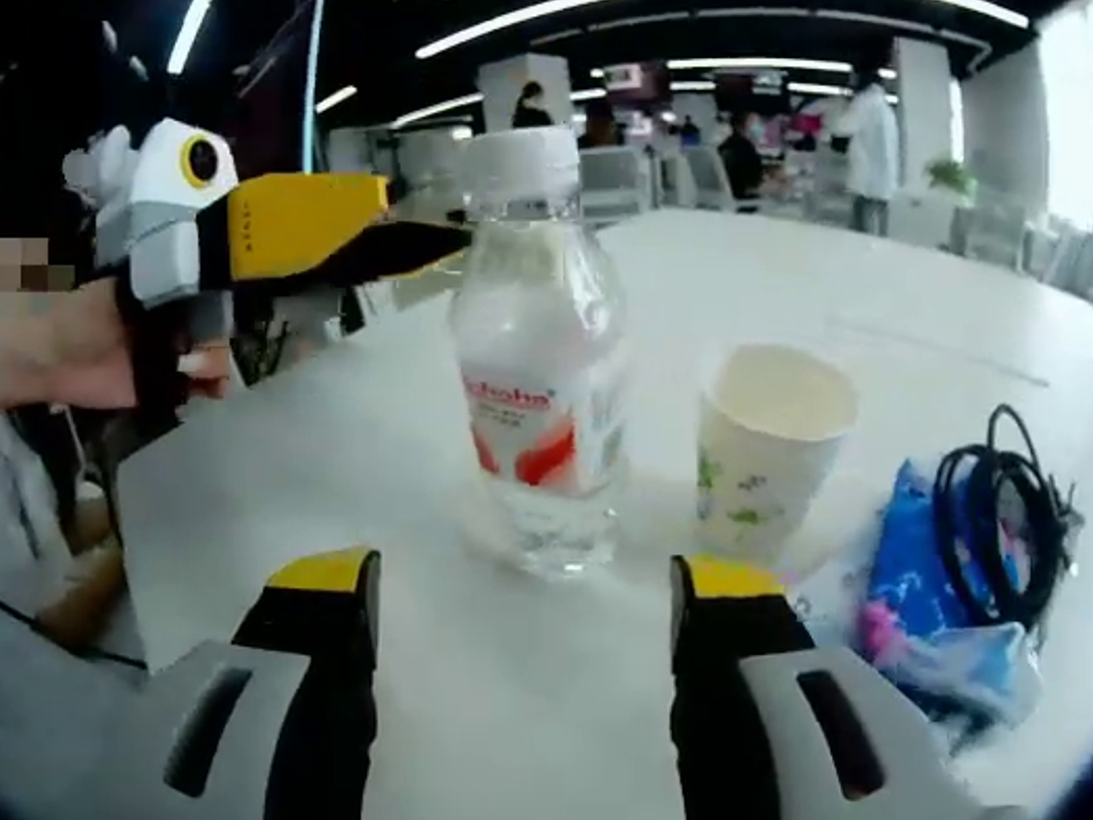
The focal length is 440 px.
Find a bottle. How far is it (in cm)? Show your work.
Position in the image: (535, 311)
Opposite edges: (460, 357), (624, 345)
Apparent span = sqrt((624 - 460)^2 + (357 - 345)^2) = 164 px
Physical span ≈ 5.0 cm
Depth = focal length * physical span / apparent span = 440 * 5.0 / 164 = 13.4 cm
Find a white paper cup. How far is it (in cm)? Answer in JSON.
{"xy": [781, 407], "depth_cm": 17.5}
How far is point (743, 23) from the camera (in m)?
3.42
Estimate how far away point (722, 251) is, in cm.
62.4
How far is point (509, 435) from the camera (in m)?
0.14
